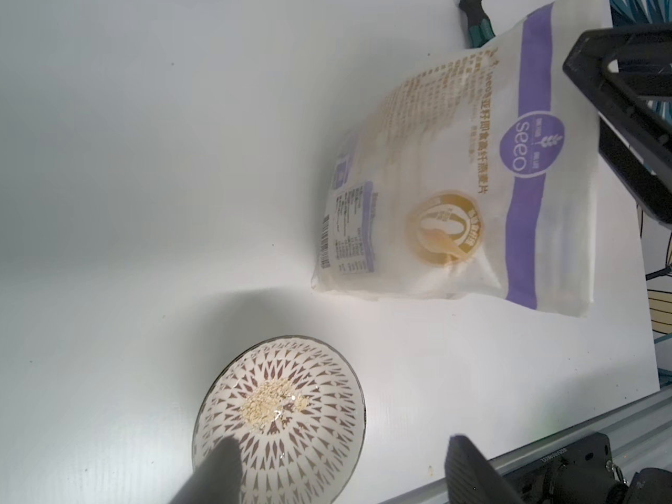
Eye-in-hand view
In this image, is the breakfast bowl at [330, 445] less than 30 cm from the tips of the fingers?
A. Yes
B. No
A
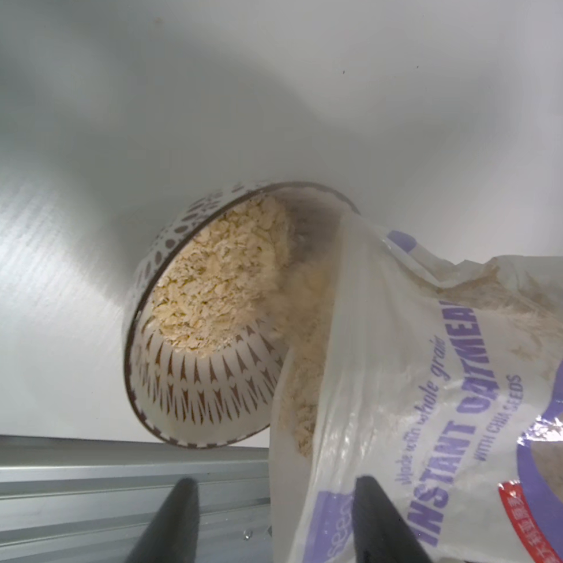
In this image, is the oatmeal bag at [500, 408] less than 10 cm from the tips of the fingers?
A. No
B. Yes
B
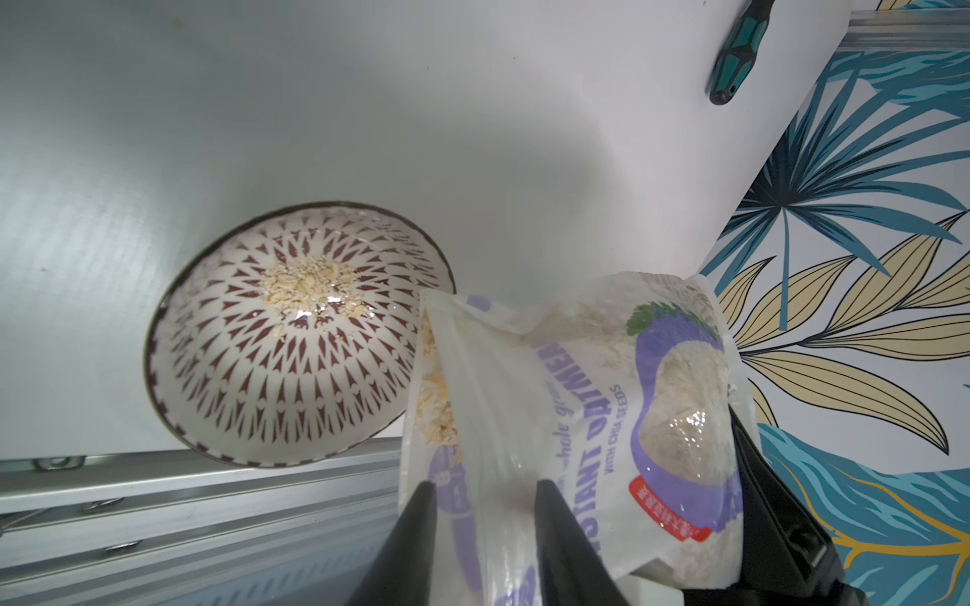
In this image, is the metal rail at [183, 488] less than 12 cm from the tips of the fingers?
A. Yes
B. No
B
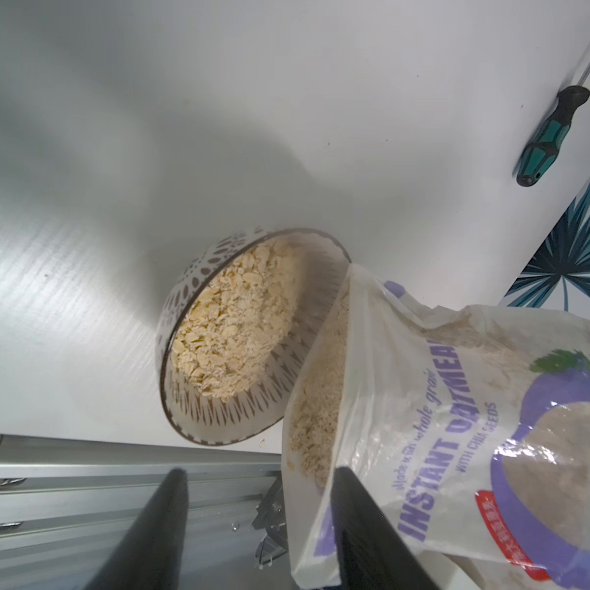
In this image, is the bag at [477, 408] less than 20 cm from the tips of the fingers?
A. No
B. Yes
B
